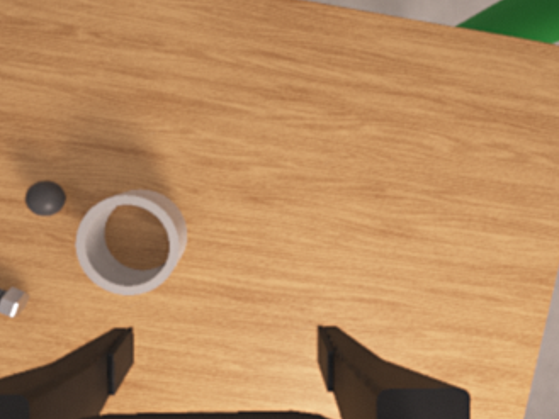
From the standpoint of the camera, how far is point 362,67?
40.2 centimetres

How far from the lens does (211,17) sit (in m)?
0.383

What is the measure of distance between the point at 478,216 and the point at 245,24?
1.016ft

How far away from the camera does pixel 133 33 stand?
14.97 inches

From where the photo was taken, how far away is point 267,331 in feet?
1.442

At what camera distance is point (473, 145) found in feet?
1.387

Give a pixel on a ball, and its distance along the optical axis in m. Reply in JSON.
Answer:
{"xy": [45, 197], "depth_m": 0.368}

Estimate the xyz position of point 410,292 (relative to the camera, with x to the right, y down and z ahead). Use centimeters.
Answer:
(13.8, 8.7, 44.4)

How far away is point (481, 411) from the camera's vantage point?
47.2 cm

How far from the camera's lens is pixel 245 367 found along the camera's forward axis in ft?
1.457

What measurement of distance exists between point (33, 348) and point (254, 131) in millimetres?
322

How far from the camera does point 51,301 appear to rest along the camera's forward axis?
41.7 cm

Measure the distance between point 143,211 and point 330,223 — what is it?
0.630 ft

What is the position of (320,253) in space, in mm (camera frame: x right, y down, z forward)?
(42, 45, 430)
